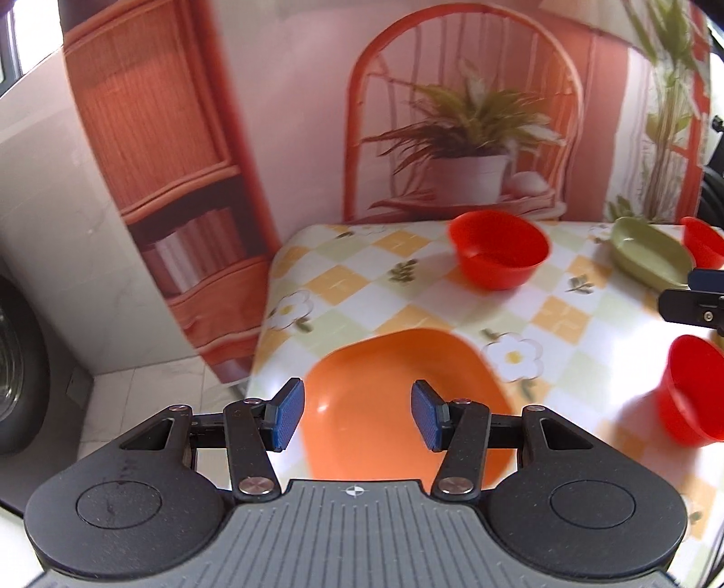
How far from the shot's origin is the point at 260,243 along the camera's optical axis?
52.5 centimetres

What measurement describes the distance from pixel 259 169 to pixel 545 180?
488 millimetres

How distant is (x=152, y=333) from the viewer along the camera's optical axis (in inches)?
36.15

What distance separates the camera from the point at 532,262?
0.340 m

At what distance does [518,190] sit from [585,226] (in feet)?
0.457

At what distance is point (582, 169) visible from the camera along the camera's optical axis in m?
0.497

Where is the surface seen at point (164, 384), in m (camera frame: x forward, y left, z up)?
(0.956, 0.616, -0.254)

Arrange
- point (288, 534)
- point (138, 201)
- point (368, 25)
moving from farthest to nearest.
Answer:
point (138, 201)
point (368, 25)
point (288, 534)

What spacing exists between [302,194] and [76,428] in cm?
108.2

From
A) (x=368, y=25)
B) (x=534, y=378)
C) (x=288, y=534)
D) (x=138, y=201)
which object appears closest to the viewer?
(x=288, y=534)

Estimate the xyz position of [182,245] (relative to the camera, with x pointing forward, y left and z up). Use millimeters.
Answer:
(461, 262, 92)

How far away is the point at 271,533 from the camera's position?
4.6 cm

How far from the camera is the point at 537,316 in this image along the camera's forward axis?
315 mm

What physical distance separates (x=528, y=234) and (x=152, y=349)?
3.550 ft

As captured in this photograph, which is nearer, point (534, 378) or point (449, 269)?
point (534, 378)

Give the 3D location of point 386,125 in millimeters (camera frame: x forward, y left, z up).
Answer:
(418, -43, 247)

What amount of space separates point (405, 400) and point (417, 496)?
217 millimetres

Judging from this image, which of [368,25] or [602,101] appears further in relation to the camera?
[602,101]

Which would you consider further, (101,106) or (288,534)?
(101,106)

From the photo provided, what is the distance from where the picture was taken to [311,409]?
248 millimetres

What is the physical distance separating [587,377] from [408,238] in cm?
28.3

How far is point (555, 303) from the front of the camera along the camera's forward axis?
0.324m

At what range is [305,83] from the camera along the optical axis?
351mm
